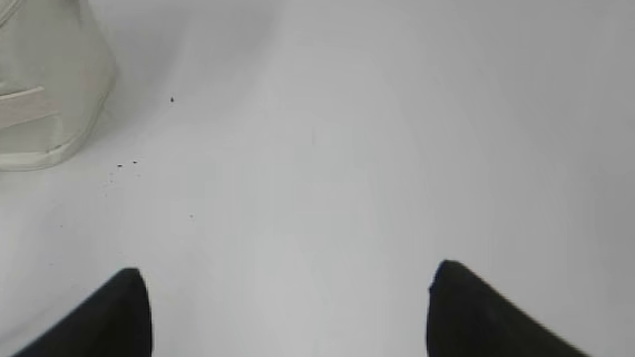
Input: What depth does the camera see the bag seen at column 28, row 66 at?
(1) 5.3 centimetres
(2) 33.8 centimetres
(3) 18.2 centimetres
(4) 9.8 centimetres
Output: 2
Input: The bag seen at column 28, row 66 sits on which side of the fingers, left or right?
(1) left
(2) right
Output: 1
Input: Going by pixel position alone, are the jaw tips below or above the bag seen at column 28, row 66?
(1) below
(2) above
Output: 1
